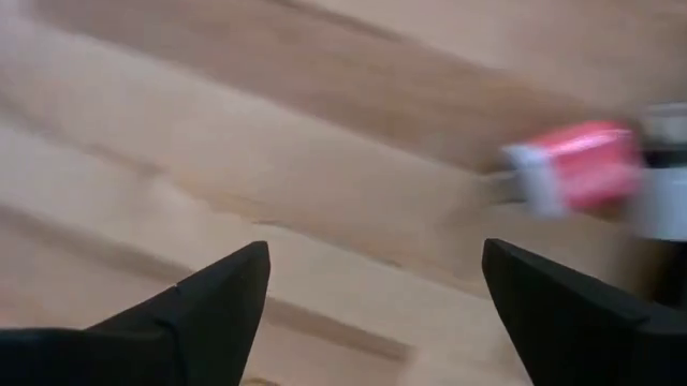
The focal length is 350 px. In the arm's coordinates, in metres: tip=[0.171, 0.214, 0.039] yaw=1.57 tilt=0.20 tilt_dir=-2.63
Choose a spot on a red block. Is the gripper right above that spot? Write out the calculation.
Red block: pixel (581, 166)
Going straight down, the gripper lands at: (384, 211)
Error right in the image ≈ 0.072 m
Error up in the image ≈ 0.024 m
Image right, in the arm's axes = (cos(yaw), sin(yaw)) = (cos(1.57), sin(1.57)) = (0.001, 1.000)
Image up, in the arm's axes = (-sin(yaw), cos(yaw)) = (-1.000, 0.001)
Move = error right × image right + error up × image up = 0.072 × (0.001, 1.000) + 0.024 × (-1.000, 0.001) = (-0.024, 0.072) m
Goal = tip + move = (0.171, 0.214) + (-0.024, 0.072) = (0.147, 0.286) m
Length of the move = √((-0.024)² + 0.072²) = 0.076 m
Lined up (within 0.02 m)? 0.076 ≥ 0.02, so no
